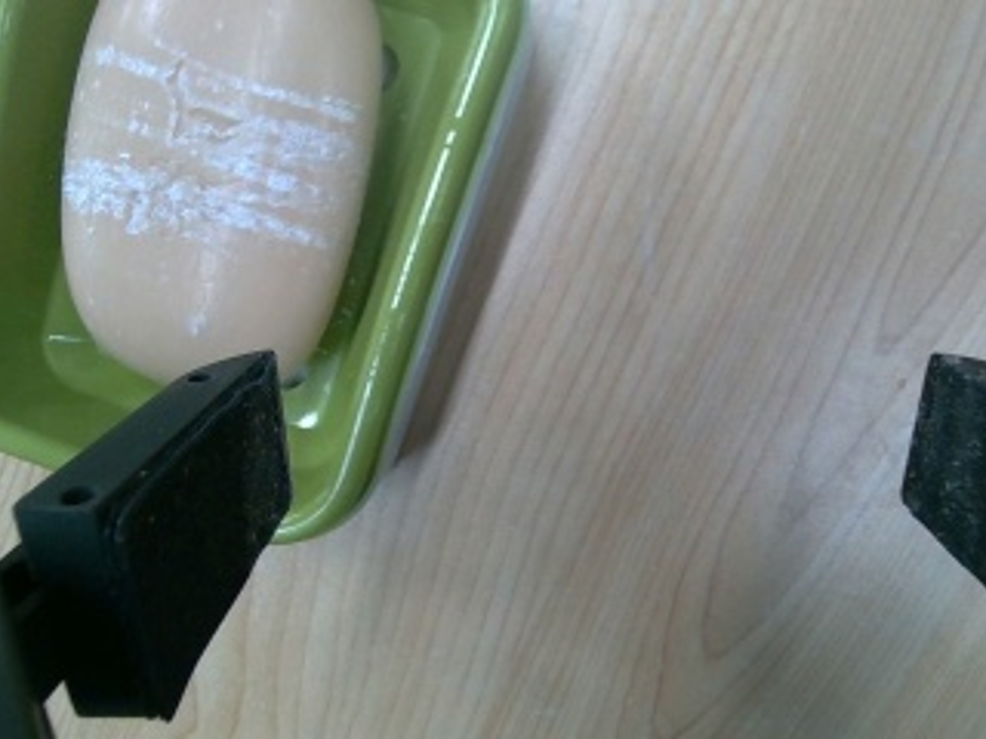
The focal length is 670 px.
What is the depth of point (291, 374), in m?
0.139
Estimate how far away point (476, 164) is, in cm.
12.3
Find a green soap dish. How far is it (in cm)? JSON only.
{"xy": [35, 392], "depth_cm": 14.4}
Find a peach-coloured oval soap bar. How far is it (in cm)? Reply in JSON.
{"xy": [229, 84], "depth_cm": 11.8}
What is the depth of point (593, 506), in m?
0.167
